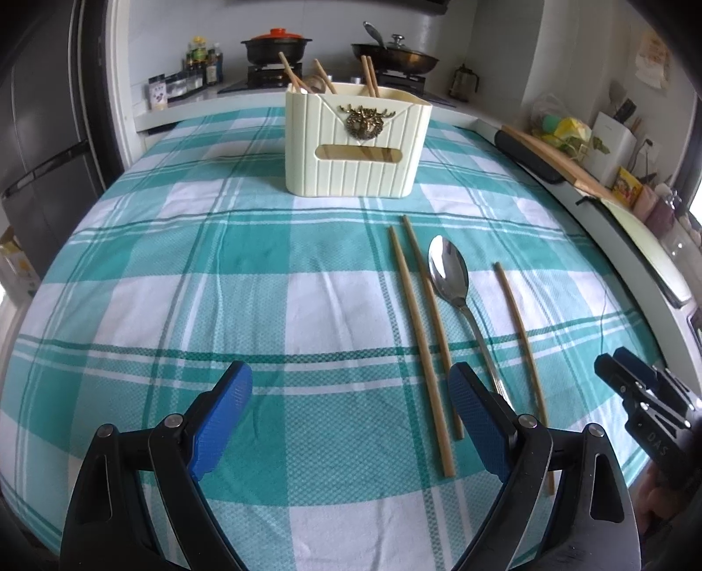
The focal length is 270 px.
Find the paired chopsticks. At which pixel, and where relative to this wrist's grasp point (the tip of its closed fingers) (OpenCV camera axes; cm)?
(424, 338), offset (5.5, 0.0, 6.1)

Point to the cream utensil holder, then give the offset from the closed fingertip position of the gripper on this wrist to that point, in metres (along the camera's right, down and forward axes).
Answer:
(356,145), offset (0.008, -0.192, 0.134)

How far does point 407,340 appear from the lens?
0.194 m

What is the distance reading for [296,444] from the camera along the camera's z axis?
5.47 inches

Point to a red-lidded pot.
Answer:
[277,44]

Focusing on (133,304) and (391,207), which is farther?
(391,207)

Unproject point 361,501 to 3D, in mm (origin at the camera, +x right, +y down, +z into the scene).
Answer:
(7, 118, 118)

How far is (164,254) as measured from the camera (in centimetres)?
22.5

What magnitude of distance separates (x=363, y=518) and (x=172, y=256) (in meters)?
0.267

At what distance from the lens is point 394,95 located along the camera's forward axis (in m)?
0.314

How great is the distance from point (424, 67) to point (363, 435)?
1.049 metres

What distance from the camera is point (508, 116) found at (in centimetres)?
74.1

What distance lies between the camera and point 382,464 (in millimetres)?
134

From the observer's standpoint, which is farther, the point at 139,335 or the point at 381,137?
the point at 381,137

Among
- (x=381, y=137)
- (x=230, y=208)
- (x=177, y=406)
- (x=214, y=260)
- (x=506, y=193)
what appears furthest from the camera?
(x=506, y=193)

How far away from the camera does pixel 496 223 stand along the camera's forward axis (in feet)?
1.064

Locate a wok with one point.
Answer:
(395,57)

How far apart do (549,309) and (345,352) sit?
0.739 feet

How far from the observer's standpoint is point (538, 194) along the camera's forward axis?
1.429 ft

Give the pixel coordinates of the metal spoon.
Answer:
(452,277)

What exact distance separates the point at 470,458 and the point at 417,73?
1071 millimetres

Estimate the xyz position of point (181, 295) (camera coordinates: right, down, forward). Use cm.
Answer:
(-14.0, 0.4, 19.7)
